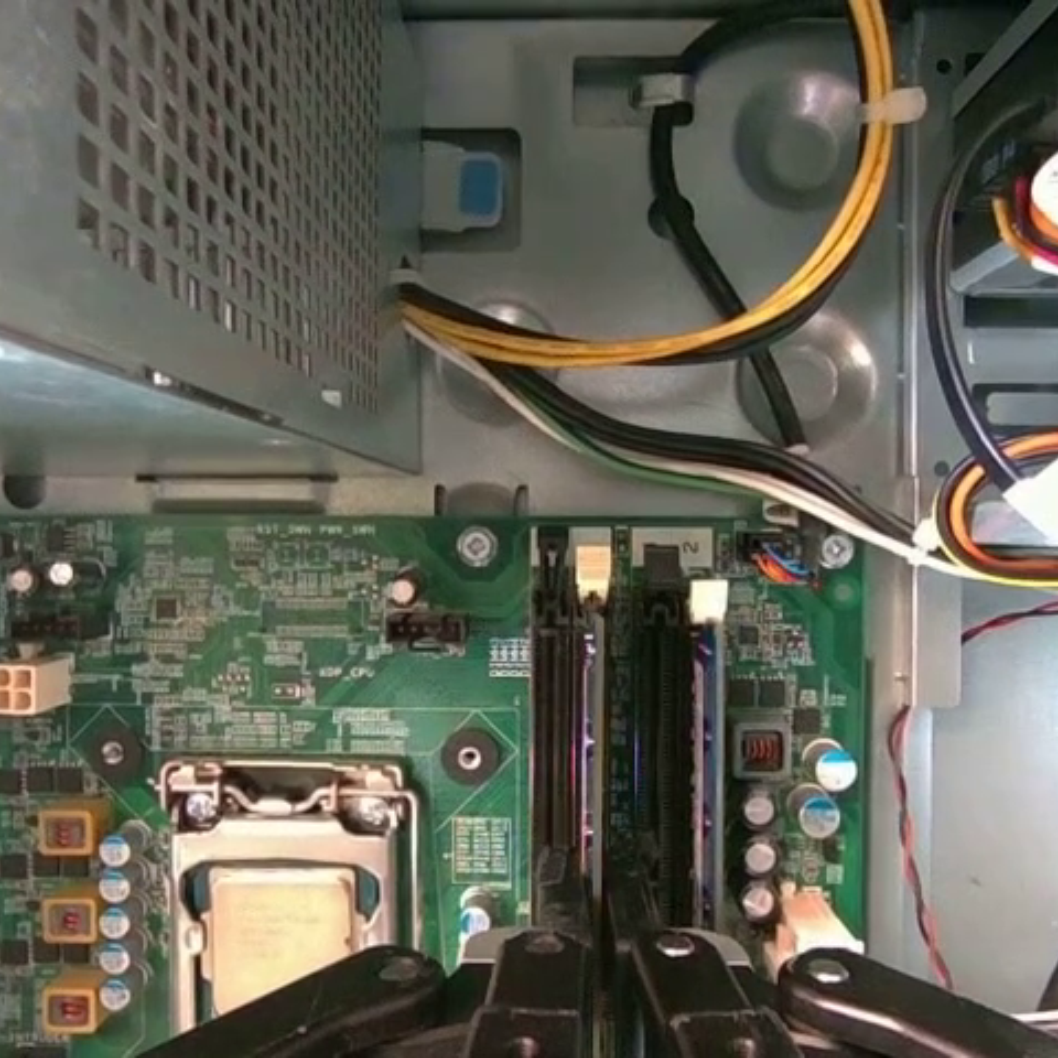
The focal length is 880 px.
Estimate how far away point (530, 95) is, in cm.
18.8
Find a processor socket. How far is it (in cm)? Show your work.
Pixel: (292, 849)
Edges: (172, 896), (416, 882)
Size in the image = √((416 - 172)² + (896 - 882)²) = 244 px
Real size ≈ 4.9 cm
Distance = focal length · real size / size in the image = 880 · 4.9 / 244 = 17.7 cm
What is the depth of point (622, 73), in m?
0.187
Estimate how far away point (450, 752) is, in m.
0.179
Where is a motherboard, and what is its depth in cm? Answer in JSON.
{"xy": [175, 761], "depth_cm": 17.8}
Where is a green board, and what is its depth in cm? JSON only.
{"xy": [243, 651], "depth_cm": 18.1}
